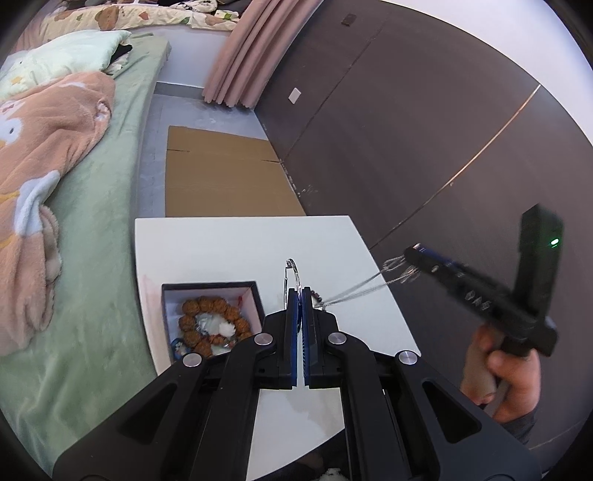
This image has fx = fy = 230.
direct distance the white table at (237, 244)–the dark wall panel at (408, 130): 77.0 centimetres
estimated depth of the dark wall panel at (408, 130): 72.5 centimetres
the black jewelry box at (209, 287) depth: 22.2 centimetres
